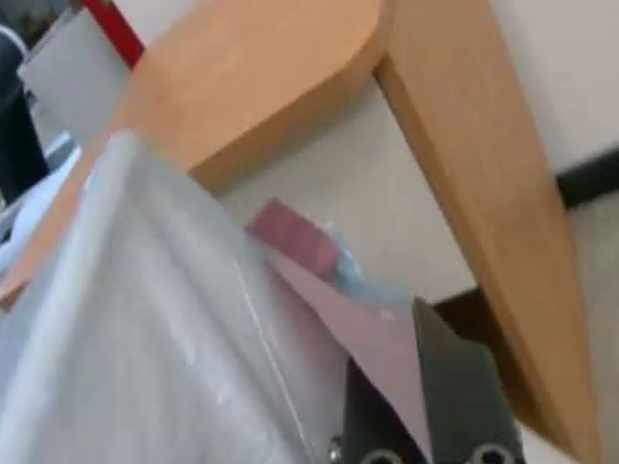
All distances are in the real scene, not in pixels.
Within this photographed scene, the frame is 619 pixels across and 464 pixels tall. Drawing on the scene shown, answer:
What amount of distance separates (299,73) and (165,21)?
0.473 metres

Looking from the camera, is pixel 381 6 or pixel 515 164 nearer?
pixel 381 6

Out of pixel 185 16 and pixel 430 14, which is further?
pixel 185 16

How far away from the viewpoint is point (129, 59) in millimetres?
1009

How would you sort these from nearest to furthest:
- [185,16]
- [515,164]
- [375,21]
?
[375,21] < [515,164] < [185,16]

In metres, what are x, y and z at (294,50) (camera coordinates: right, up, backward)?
(-0.010, 0.095, -0.401)

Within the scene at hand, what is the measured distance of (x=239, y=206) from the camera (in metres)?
0.423

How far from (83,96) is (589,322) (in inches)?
38.20

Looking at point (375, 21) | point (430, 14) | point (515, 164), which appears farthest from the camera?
point (515, 164)

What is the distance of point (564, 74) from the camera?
0.722 m

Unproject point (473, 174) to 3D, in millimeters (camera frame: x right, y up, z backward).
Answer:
(127, 33, -420)

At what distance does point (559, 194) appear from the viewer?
2.376 ft

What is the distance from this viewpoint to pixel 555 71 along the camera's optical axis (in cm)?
72.0

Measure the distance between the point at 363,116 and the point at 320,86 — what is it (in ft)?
0.112

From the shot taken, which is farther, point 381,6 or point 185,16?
point 185,16

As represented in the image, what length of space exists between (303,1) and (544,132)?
1.534ft

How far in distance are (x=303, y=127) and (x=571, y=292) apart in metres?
0.422

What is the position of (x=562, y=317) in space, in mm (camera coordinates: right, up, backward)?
(268, -68, -560)

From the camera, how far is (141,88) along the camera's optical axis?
64.0 cm

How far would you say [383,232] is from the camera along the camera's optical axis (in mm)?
419

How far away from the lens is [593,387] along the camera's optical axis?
0.603 metres

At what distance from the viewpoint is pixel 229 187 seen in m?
0.414

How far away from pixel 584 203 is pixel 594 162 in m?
0.046
